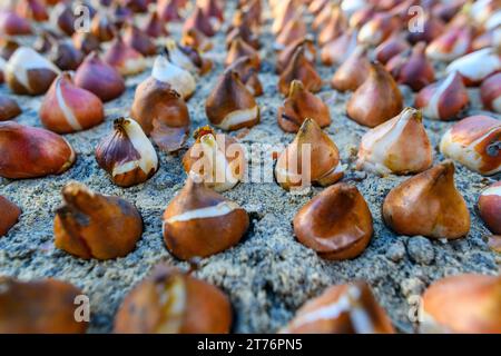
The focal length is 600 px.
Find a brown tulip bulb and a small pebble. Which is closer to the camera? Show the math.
Brown tulip bulb: pixel (174, 306), depth: about 21.3 cm
Small pebble: pixel (421, 250), depth: about 25.8 cm
Depths: 21.3 < 25.8
Closer: brown tulip bulb
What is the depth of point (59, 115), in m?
0.345
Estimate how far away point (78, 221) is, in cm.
24.7
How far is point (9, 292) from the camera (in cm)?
21.2
